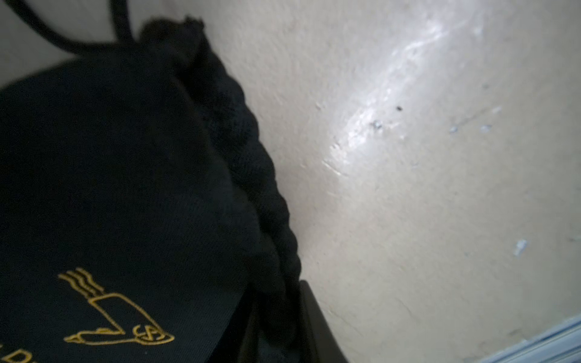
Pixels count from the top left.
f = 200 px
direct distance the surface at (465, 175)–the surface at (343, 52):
2.6 inches
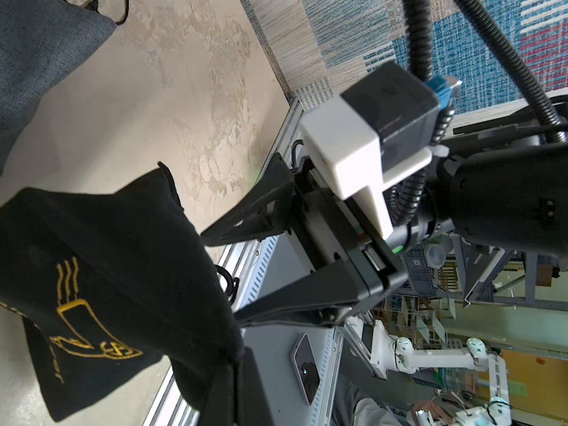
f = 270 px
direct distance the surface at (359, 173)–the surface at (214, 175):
14.5 inches
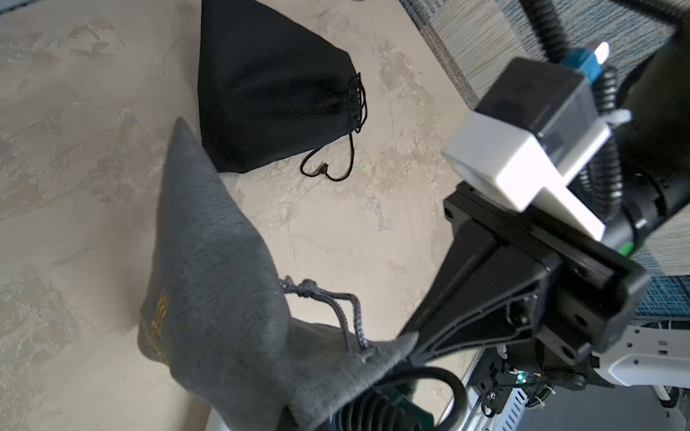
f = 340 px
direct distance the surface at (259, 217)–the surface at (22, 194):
9.5 inches
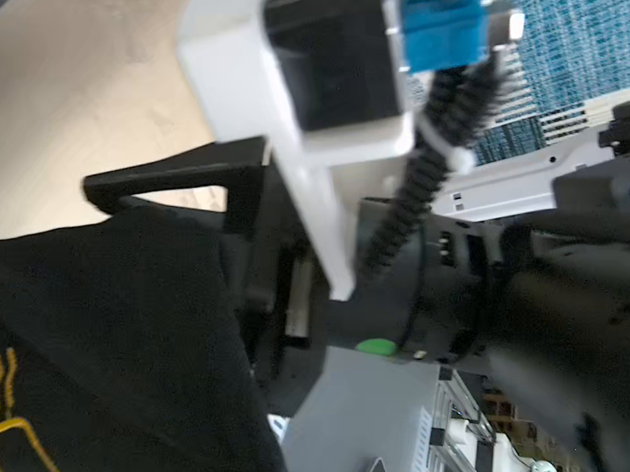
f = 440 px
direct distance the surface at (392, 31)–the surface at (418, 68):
0.4 inches
